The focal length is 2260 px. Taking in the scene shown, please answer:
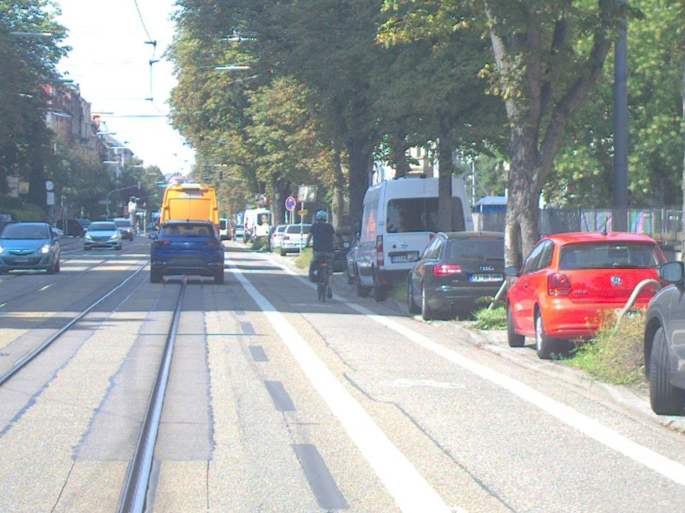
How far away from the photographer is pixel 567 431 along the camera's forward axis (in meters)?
16.6

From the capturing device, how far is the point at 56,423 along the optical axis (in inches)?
626

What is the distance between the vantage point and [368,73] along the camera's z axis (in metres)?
51.9

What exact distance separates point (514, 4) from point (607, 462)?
55.7ft

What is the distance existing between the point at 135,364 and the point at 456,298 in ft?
45.3

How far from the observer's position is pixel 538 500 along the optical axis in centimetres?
1229

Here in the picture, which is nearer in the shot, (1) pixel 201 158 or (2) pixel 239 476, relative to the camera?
(2) pixel 239 476

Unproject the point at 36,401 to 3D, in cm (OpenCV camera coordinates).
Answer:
(-242, 114, 1779)

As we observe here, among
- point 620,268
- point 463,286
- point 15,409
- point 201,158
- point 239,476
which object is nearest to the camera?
point 239,476

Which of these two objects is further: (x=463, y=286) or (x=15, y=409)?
(x=463, y=286)

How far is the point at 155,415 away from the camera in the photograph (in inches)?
657

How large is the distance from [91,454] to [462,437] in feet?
9.38

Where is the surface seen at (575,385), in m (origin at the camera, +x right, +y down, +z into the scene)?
(2.16, 1.19, 21.02)

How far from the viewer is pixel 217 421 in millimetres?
16222

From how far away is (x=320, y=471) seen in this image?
13.2 m

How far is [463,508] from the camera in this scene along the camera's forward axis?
11.8 metres

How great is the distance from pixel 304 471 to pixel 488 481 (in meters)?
1.09

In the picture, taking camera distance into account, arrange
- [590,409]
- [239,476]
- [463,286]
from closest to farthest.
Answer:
[239,476] → [590,409] → [463,286]

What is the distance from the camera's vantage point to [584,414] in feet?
58.7

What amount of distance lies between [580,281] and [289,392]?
298 inches

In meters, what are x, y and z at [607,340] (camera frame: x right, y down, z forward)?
(2.74, 0.86, 23.42)

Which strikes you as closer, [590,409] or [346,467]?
[346,467]

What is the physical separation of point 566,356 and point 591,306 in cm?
76
